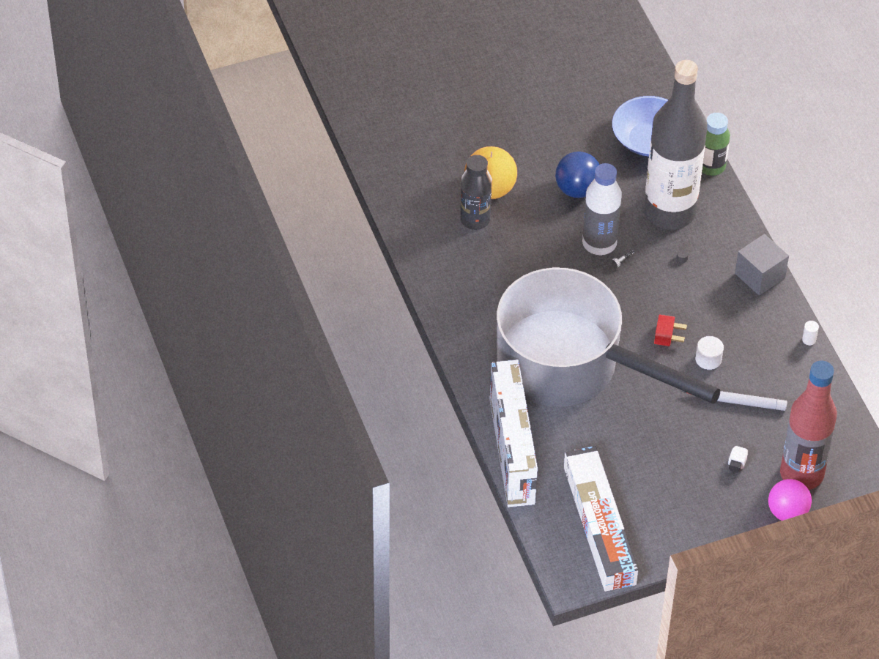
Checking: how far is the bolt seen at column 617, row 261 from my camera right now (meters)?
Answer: 4.13 m.
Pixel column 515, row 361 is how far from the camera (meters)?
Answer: 3.93 m.
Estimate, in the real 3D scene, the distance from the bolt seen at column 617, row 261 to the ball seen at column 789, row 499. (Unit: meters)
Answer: 0.48 m.
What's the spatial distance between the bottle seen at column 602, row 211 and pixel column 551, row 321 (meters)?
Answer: 0.17 m.
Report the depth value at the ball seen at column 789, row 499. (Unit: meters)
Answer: 3.84 m.
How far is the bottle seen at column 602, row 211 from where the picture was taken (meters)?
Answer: 4.08 m.
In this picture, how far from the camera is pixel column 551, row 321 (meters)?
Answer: 4.08 m.
